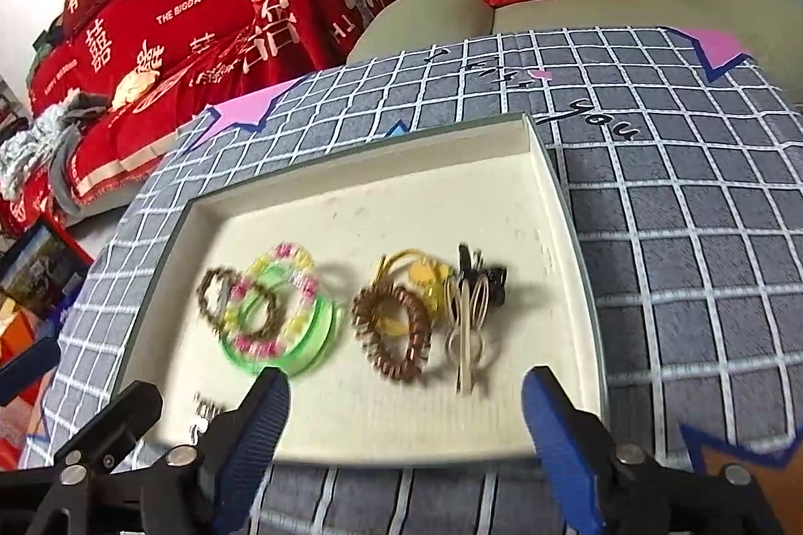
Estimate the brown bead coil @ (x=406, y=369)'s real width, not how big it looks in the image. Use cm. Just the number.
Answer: 3.7
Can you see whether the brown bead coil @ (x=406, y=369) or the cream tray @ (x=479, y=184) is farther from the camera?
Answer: cream tray
